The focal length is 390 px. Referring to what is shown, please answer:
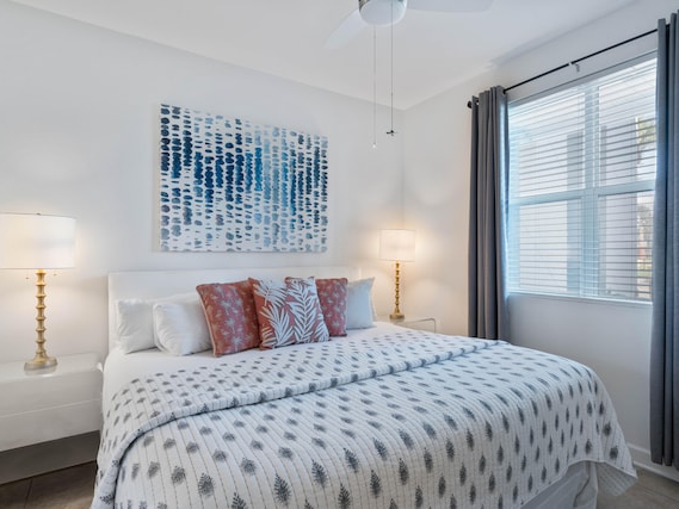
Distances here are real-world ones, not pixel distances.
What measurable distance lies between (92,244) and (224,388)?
167 cm

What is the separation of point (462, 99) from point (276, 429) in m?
3.12

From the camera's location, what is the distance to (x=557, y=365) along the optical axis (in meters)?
1.74

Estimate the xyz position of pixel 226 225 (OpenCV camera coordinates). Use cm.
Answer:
(-85, -22, 293)

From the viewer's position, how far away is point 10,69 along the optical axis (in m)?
2.30

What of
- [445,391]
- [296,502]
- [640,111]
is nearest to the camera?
[296,502]

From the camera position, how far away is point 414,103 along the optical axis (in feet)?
12.4

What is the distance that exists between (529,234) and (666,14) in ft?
4.78

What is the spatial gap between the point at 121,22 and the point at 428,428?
116 inches

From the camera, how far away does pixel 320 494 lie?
0.93 metres

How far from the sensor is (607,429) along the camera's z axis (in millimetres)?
1698

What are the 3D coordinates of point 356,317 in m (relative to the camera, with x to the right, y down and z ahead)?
(0.12, 0.46, 2.79)

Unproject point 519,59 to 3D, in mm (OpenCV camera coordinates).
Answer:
(1351, -1466, 2858)

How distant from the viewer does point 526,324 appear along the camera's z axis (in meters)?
2.84

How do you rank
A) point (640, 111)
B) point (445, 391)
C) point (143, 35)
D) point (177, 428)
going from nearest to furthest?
point (177, 428)
point (445, 391)
point (640, 111)
point (143, 35)

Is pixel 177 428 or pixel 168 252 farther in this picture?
pixel 168 252

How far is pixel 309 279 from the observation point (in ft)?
8.71

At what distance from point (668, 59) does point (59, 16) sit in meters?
3.56

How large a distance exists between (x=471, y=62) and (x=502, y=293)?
179cm

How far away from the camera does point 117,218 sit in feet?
8.53

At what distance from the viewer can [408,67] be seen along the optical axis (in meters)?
3.04

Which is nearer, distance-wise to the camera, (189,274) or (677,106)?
(677,106)

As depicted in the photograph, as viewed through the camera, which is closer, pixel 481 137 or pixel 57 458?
pixel 57 458
